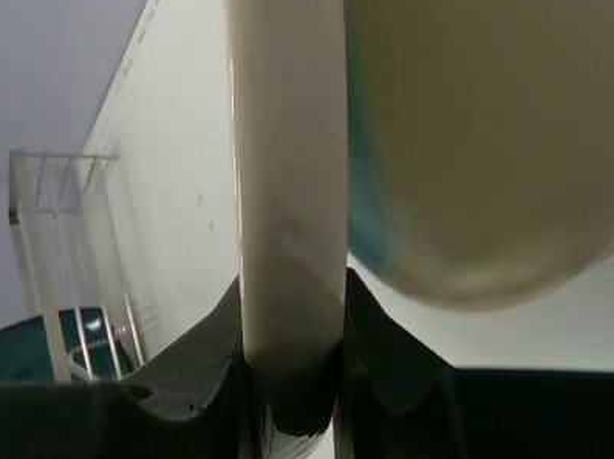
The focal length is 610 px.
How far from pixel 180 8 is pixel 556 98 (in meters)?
0.355

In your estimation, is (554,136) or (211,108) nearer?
(554,136)

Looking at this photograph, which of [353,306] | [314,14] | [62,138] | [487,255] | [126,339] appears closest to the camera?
[314,14]

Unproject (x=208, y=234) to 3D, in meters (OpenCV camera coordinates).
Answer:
(-0.077, 0.003, 0.477)

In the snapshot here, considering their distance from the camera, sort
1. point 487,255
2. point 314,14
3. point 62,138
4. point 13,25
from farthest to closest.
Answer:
point 62,138, point 13,25, point 487,255, point 314,14

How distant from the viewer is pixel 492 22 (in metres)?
0.171

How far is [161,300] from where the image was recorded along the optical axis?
2.082 ft

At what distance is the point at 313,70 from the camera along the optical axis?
0.253 ft

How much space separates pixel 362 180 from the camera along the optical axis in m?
0.246

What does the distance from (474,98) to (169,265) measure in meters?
0.447

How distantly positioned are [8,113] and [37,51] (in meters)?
0.164

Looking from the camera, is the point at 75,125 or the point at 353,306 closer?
the point at 353,306

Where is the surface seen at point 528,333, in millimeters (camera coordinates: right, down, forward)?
(75, 35, 210)

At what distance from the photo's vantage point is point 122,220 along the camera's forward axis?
2.390 ft

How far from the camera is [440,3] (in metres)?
0.187

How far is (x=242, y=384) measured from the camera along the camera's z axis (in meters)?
0.097

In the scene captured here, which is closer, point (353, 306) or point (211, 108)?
point (353, 306)

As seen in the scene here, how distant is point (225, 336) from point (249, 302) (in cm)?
1.3

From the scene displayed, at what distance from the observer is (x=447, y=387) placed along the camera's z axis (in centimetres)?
4.3

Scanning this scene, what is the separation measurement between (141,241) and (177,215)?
0.149m

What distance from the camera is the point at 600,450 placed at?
3.3cm

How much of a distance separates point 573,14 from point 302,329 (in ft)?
0.366

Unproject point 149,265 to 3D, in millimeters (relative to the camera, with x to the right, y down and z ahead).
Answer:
(-168, 37, 651)
